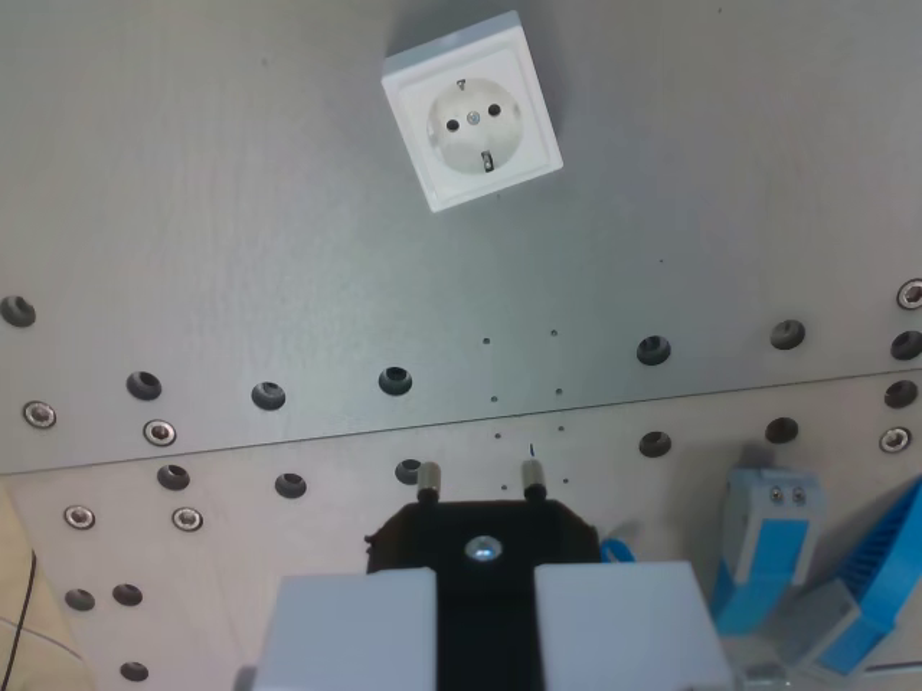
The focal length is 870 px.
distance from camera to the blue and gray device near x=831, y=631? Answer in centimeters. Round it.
Roughly 52cm
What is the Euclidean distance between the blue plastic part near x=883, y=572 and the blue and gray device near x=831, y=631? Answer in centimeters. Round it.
Roughly 5cm
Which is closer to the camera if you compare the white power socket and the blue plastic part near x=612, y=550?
The white power socket
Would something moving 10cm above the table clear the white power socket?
Yes
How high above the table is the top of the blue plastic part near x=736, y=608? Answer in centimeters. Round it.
Roughly 4cm
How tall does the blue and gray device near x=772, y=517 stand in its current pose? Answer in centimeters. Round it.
Roughly 4cm
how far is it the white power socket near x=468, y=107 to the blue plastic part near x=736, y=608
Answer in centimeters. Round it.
Roughly 33cm
